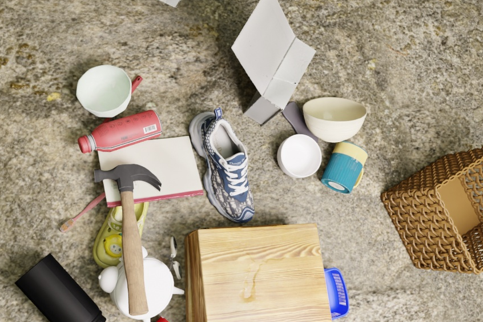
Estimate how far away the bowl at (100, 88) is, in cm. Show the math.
Opposite edges: (76, 91), (131, 91)
Real size parallel to the image plane ≈ 12.0 cm
Apparent size = 131 − 76 = 55 px
Focal length ≈ 520 px
Distance = focal length × real size / apparent size = 520 × 12.0 / 55 = 113.5 cm
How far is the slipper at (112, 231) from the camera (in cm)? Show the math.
Opposite edges: (135, 203), (102, 268)
Real size parallel to the image plane ≈ 15.2 cm
Apparent size = √((135 − 102)² + (268 − 203)²) = 73 px
Distance = focal length × real size / apparent size = 520 × 15.2 / 73 = 108.3 cm
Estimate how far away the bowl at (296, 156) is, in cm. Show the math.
Opposite edges: (276, 156), (321, 156)
Real size parallel to the image plane ≈ 10.9 cm
Apparent size = 321 − 276 = 45 px
Distance = focal length × real size / apparent size = 520 × 10.9 / 45 = 126.0 cm
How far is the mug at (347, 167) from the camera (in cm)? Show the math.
Opposite edges: (355, 144), (336, 191)
Real size parallel to the image plane ≈ 12.5 cm
Apparent size = √((355 − 336)² + (191 − 144)²) = 51 px
Distance = focal length × real size / apparent size = 520 × 12.5 / 51 = 127.5 cm
